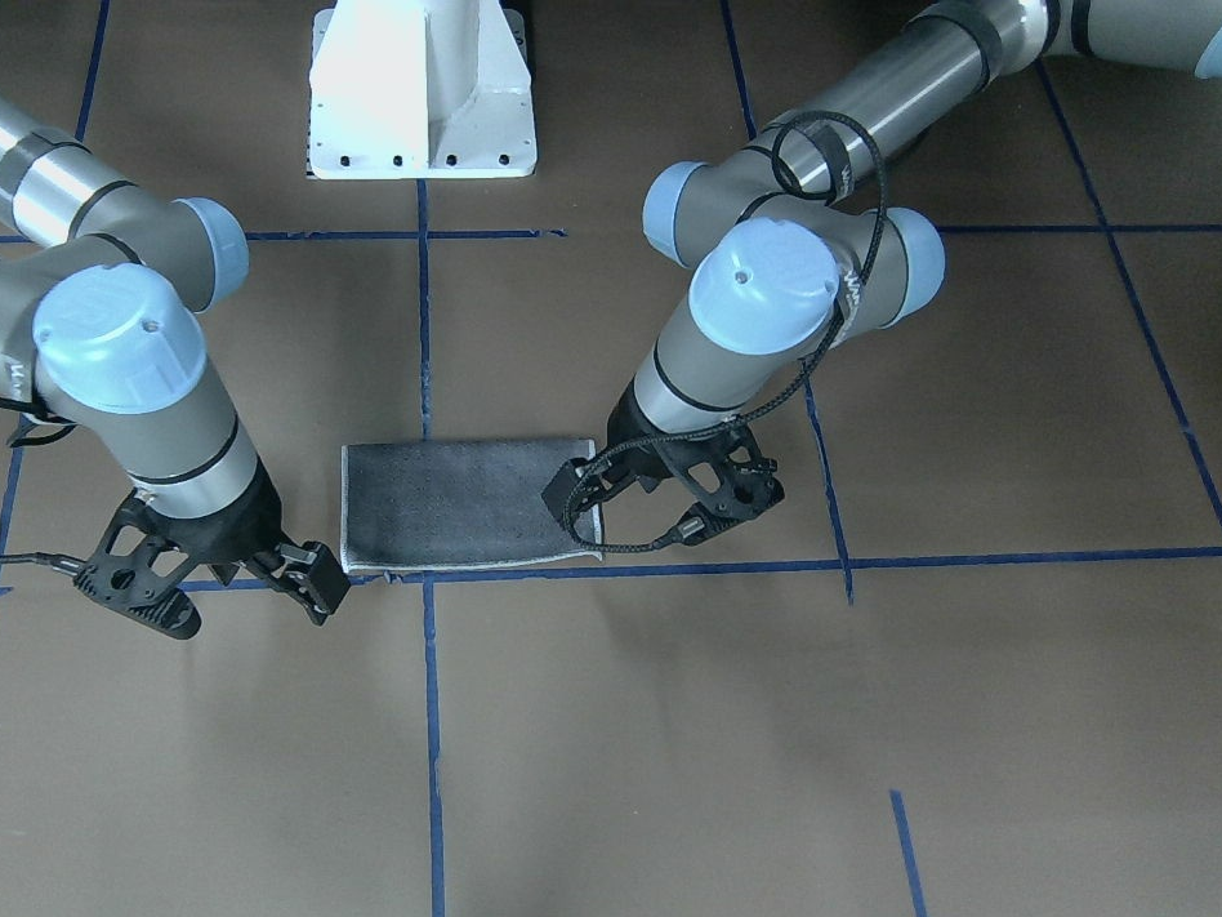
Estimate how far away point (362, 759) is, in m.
0.77
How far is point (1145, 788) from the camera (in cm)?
78.1
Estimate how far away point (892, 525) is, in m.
0.88
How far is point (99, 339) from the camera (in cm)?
43.9
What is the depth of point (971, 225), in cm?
103.2
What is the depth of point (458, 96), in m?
1.03
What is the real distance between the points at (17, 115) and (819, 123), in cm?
58.5
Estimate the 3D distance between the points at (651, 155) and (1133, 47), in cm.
48.2
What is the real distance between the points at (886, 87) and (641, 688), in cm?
53.2
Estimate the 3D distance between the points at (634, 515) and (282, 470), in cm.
34.9
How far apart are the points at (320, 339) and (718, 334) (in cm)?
51.1
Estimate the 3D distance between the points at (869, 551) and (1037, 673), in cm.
17.9
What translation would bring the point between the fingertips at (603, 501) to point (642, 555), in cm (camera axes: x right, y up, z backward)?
4.5, -5.4, -5.9
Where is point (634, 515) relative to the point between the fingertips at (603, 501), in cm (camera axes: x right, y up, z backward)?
4.1, -1.7, -8.3
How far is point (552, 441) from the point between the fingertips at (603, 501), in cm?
11.3
